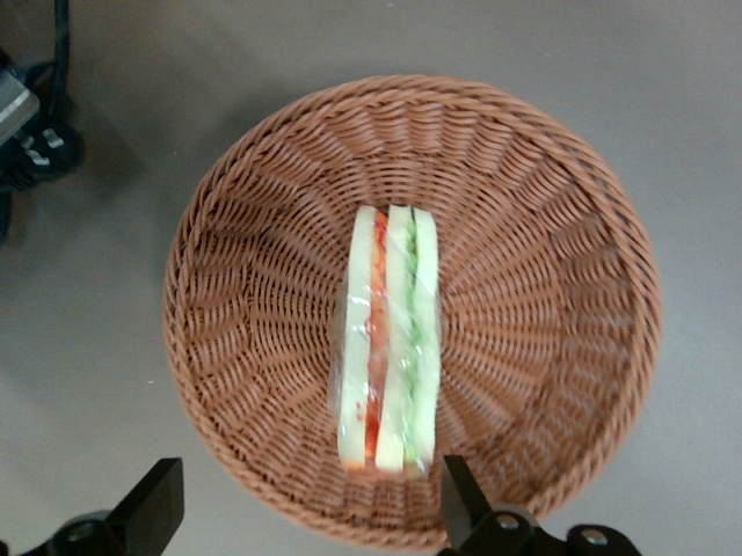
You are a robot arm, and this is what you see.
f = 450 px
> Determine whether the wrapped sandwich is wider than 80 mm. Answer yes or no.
no
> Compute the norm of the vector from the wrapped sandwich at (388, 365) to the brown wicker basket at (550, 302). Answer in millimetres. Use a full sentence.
The wrapped sandwich at (388, 365) and the brown wicker basket at (550, 302) sit about 134 mm from each other.
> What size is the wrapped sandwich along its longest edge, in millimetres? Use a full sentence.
The estimated length of the wrapped sandwich is 146 mm.
